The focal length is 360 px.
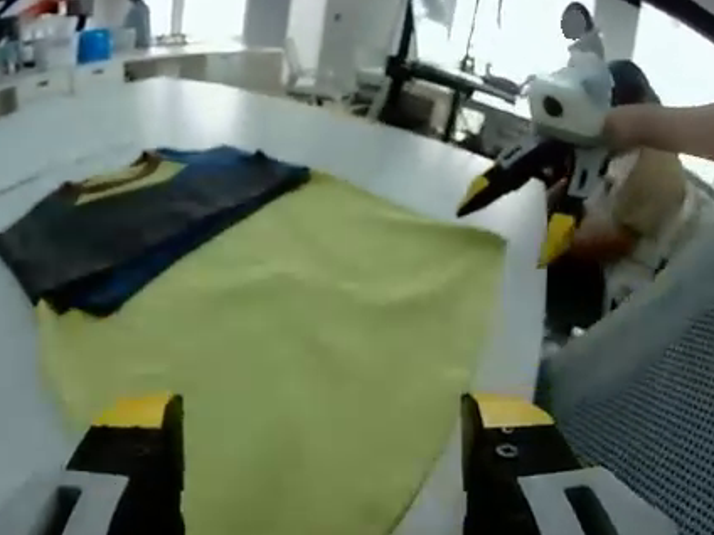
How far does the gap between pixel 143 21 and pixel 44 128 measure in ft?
11.445

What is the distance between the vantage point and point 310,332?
221mm

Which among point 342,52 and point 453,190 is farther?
point 342,52

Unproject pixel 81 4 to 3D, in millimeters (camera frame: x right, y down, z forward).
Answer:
(-3476, -3424, 2589)

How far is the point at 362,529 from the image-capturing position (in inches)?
5.01

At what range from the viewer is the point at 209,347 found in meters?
0.194

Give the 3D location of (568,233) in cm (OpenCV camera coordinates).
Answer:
(17.9, -2.6, 26.3)

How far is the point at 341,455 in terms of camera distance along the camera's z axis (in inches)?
6.20

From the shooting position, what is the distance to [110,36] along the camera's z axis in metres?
1.615

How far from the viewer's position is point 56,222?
0.242m

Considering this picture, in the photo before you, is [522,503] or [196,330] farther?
[196,330]

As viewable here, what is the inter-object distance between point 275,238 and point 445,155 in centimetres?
42.5

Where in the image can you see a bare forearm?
[684,121]

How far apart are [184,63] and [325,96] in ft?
4.473

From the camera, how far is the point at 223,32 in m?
4.045

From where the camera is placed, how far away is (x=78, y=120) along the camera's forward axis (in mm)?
502

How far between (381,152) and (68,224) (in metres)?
0.451

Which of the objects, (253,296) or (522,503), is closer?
(522,503)
